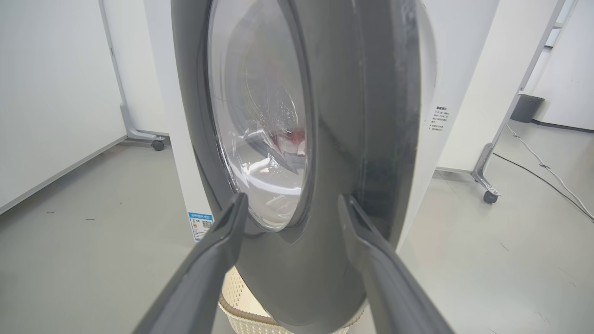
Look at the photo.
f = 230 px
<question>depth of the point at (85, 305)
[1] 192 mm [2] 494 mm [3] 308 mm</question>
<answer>[2]</answer>
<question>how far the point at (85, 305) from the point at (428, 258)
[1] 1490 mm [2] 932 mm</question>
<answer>[2]</answer>
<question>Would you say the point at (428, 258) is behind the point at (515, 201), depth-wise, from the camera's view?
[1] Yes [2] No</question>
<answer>[2]</answer>
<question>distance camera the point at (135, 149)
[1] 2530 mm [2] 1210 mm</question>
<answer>[2]</answer>
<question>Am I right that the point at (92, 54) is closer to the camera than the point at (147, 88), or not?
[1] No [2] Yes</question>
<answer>[2]</answer>
